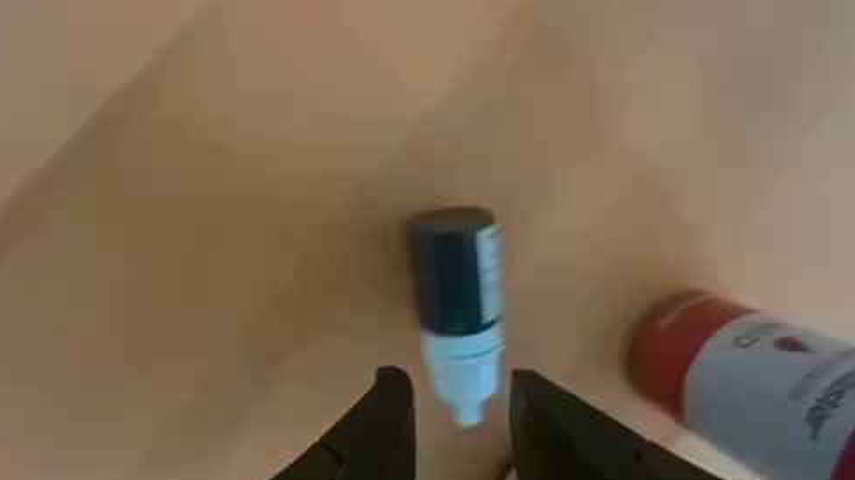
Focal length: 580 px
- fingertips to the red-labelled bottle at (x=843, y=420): 67 millimetres
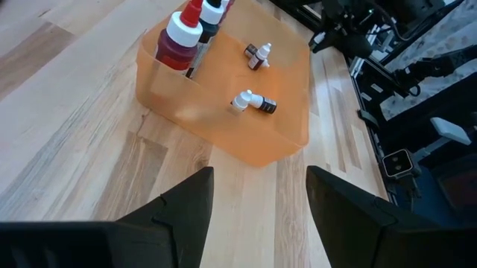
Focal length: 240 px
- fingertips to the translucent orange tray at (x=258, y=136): 132 millimetres
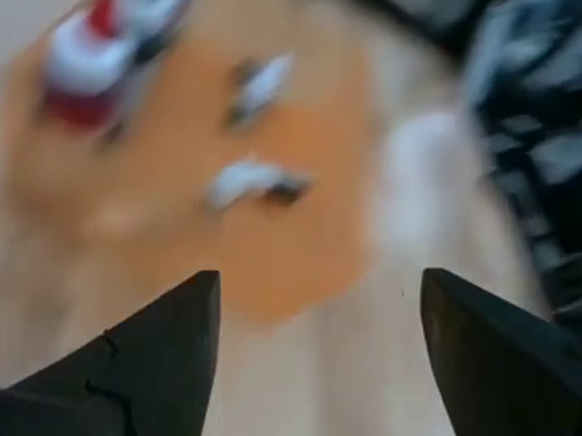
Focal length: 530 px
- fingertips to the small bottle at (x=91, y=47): 145 millimetres
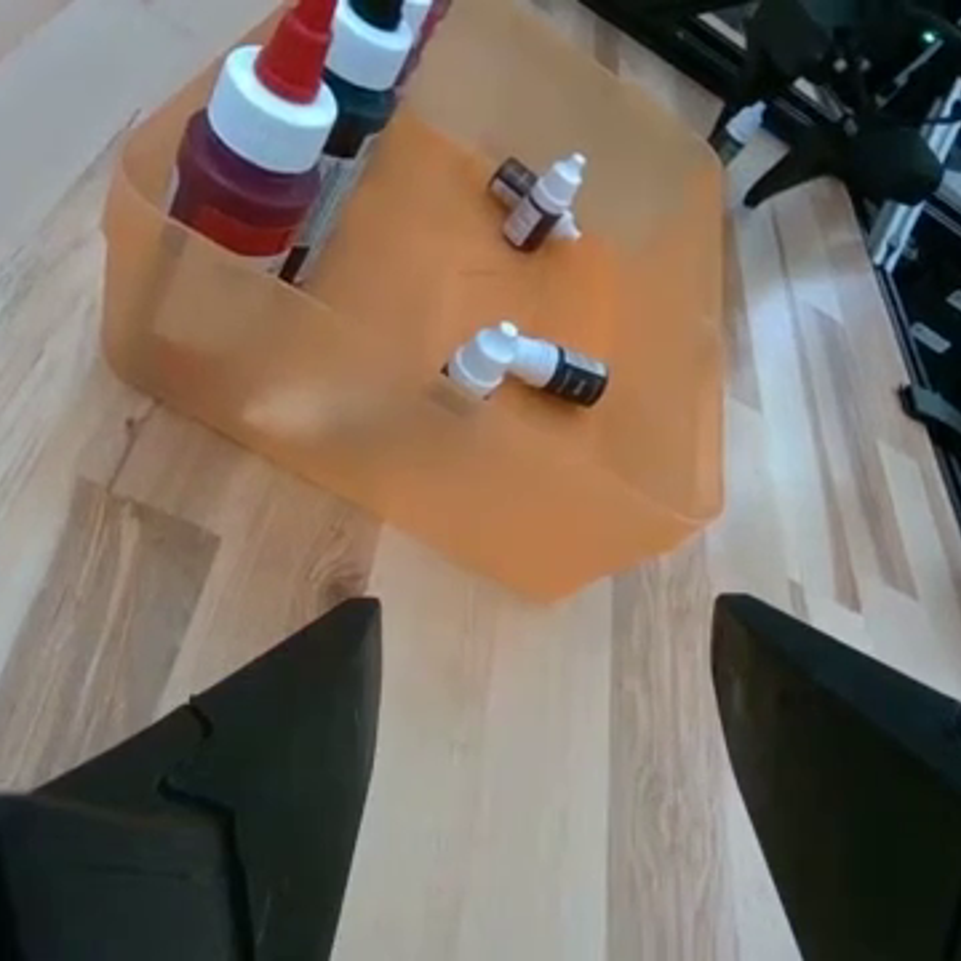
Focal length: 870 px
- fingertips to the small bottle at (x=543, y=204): 309 millimetres
